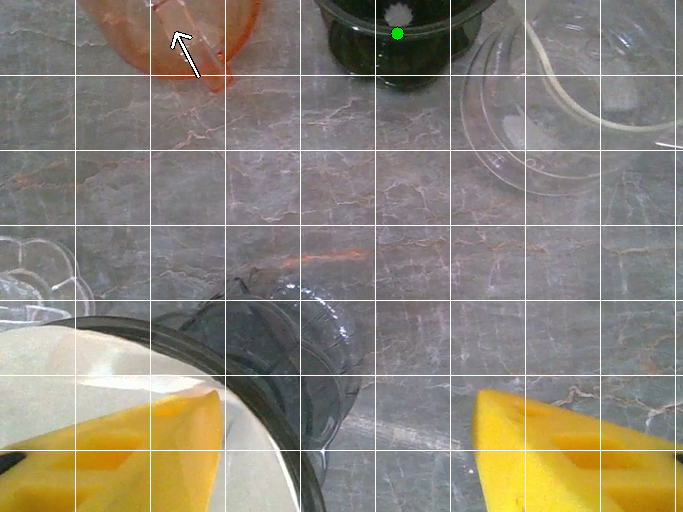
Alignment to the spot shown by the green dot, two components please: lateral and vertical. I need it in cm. Right: 2.3 centimeters, up: 7.9 centimeters
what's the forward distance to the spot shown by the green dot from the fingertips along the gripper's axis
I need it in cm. About 14.0 centimeters
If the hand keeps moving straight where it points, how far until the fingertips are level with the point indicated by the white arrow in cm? About 15.2 centimeters
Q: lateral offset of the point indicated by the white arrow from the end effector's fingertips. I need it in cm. Left: 8.0 centimeters
